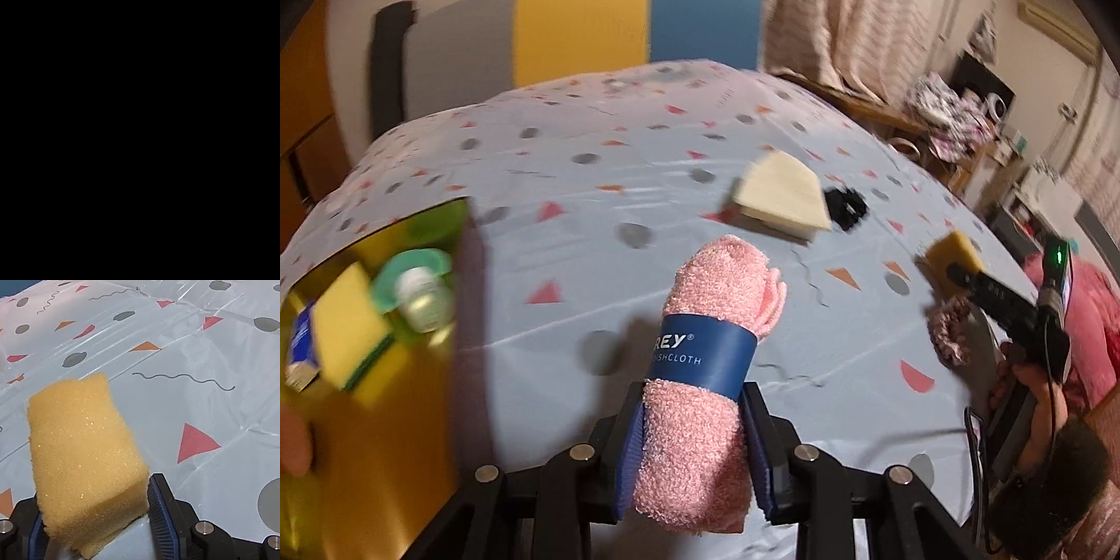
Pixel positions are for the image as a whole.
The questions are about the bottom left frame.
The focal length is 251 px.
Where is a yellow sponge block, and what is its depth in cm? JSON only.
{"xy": [84, 450], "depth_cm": 9.7}
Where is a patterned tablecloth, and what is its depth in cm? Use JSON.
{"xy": [267, 373], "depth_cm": 15.7}
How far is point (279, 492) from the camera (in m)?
0.097
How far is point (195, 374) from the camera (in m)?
0.187
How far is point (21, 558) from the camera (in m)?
0.063
